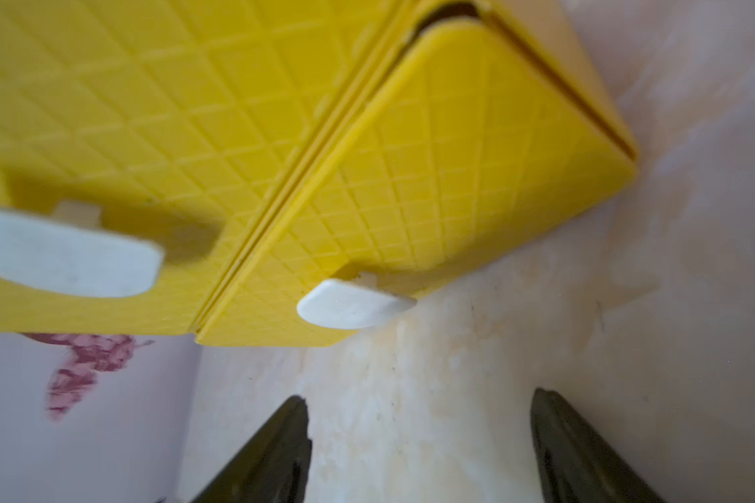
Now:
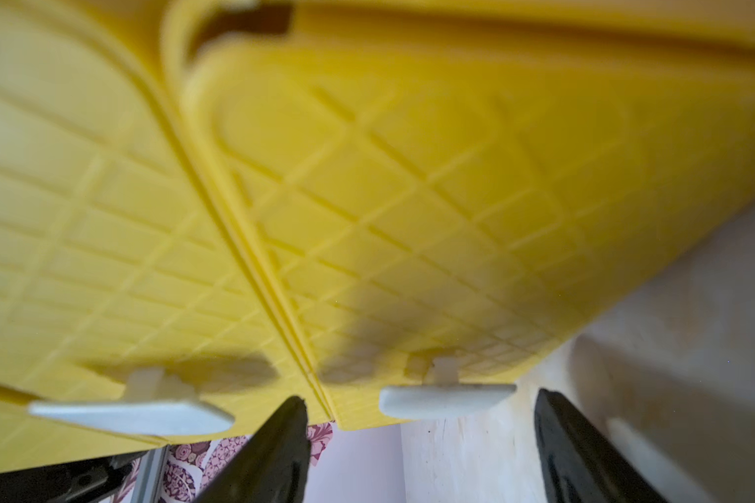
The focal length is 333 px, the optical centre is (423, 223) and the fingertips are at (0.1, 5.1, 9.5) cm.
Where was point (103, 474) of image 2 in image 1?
out of view
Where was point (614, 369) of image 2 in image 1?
[476, 303]
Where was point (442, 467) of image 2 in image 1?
[265, 393]
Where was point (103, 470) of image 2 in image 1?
out of view
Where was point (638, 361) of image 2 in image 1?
[495, 297]
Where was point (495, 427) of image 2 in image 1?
[349, 359]
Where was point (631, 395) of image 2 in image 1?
[483, 319]
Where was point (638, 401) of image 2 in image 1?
[487, 322]
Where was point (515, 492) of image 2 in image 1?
[357, 407]
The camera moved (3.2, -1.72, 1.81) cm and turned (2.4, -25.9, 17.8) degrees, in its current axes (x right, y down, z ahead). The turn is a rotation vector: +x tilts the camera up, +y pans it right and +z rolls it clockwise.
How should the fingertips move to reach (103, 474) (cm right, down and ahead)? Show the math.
Match in image 1: out of view, so can't triangulate
Depth by eye ≈ 19.9 cm
Right of the camera ≈ -19.1 cm
Down from the camera ≈ 14.1 cm
Offset = (right, down, depth) − fingertips = (-19.1, 14.1, 19.9) − (0.1, 5.1, 9.5) = (-19.2, 9.0, 10.4) cm
Would the fingertips close on that exact spot? no
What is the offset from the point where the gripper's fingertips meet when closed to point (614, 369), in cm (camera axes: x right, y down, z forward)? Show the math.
Match in image 1: (476, 303)
Lens distortion: small
Corrected for the turn = (476, 303) rotated by (-2.4, 25.9, -17.8) degrees = (688, 286)
Disparity in y = 286 − 369 = -83 px
Pixels from centre = 286 − 223 = 63 px
Depth = (focal length × move down − pixels from centre × move ahead) / disparity = (333 × (-1.72) − 63 × 1.81) / (-83) = (-572.76 − 114.03) / (-83) = -686.79 / (-83) = 8.3 cm
Right of the camera ≈ 4.8 cm
Down from the camera ≈ 3.4 cm
Offset = (right, down, depth) − fingertips = (4.8, 3.4, 8.3) − (0.1, 5.1, 9.5) = (4.7, -1.7, -1.2) cm
Would the fingertips close on that exact spot? no
